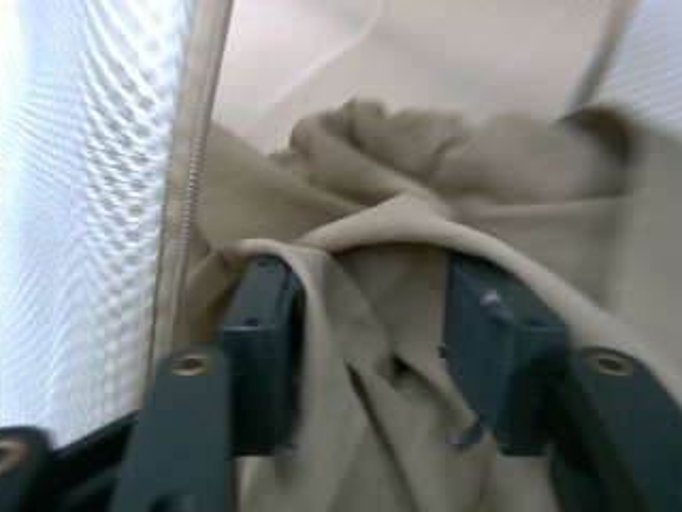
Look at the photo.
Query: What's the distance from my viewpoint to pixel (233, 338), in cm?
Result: It's 7.5 cm away.
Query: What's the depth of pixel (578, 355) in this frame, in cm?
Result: I'd say 7.1 cm.
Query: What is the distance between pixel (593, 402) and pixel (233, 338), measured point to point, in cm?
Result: My estimate is 5.3 cm.
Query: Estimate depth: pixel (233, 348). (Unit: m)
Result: About 0.075 m.
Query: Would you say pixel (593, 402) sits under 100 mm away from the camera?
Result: yes
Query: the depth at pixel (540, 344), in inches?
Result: About 2.9 in.
